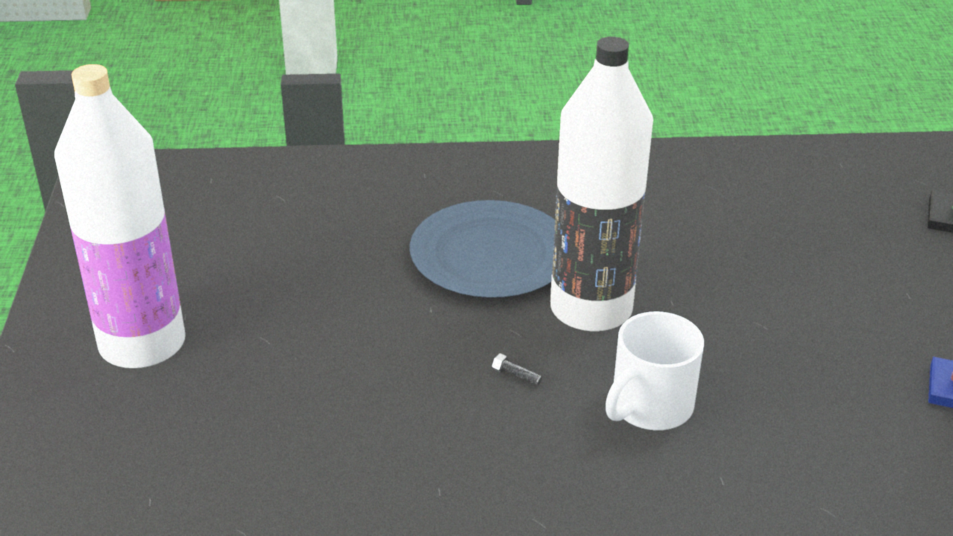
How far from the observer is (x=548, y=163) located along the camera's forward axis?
1603 millimetres

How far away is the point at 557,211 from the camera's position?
1.30m

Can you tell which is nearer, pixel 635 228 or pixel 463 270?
pixel 635 228

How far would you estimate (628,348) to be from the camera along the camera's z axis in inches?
49.47

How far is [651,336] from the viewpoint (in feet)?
4.14

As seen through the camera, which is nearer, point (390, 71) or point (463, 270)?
point (463, 270)

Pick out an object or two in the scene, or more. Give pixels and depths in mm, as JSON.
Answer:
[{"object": "mug", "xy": [651, 383], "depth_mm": 1198}]

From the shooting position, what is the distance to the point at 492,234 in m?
1.48

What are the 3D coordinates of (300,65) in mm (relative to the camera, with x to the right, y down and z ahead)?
(-458, -527, 3348)

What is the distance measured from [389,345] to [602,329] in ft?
0.73

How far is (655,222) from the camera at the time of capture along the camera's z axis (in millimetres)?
1504

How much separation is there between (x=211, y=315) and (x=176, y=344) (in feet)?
0.21

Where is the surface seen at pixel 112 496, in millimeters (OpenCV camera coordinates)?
(-327, 206, 1159)

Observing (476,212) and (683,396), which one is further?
(476,212)

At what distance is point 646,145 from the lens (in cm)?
123.4

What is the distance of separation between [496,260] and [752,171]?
0.37 metres

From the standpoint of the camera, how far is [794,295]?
139.9 centimetres

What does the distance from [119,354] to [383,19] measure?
2.51 metres
